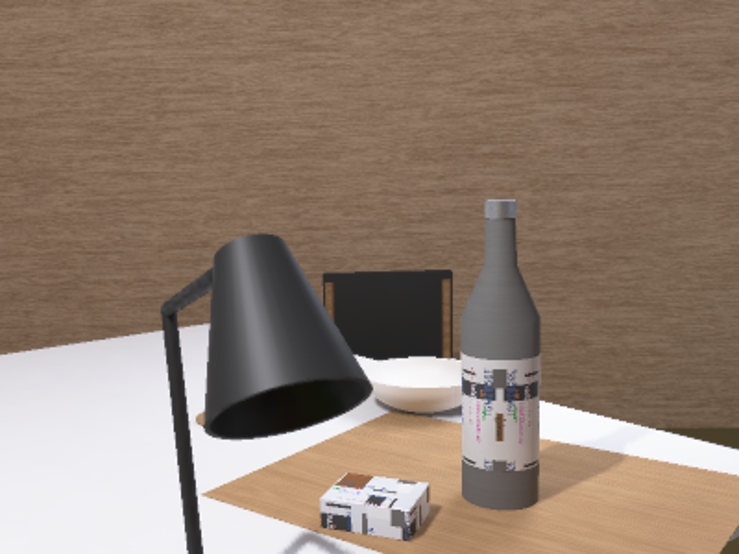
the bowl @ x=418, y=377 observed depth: 1267 millimeters
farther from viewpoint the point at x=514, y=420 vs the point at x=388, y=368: the point at x=388, y=368
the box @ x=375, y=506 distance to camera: 766 millimeters
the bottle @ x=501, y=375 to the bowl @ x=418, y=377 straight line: 459 millimeters
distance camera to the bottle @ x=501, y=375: 815 millimeters
